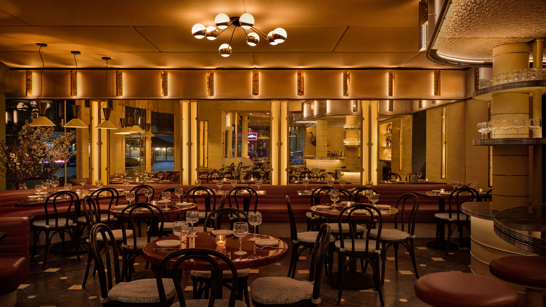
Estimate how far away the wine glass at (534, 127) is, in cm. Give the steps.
Endpoints: (534, 118), (534, 137)
Real span ~ 18.4 cm
Span in the image = 137 - 118 = 19 px
Focal length ~ 340 px
Distance = focal length * real span / span in the image = 340 * 18.4 / 19 = 329.3 cm
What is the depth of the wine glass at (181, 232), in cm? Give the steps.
Endpoints: (180, 221), (180, 240)
Real span ~ 15.2 cm
Span in the image = 240 - 221 = 19 px
Distance = focal length * real span / span in the image = 340 * 15.2 / 19 = 272.0 cm
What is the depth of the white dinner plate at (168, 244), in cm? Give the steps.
Endpoints: (156, 244), (180, 243)
Real span ~ 18.4 cm
Span in the image = sqrt((180 - 156)**2 + (244 - 243)**2) = 24 px
Distance = focal length * real span / span in the image = 340 * 18.4 / 24 = 260.7 cm
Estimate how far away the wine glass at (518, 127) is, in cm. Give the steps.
Endpoints: (518, 118), (518, 137)
Real span ~ 18.2 cm
Span in the image = 137 - 118 = 19 px
Distance = focal length * real span / span in the image = 340 * 18.2 / 19 = 325.7 cm
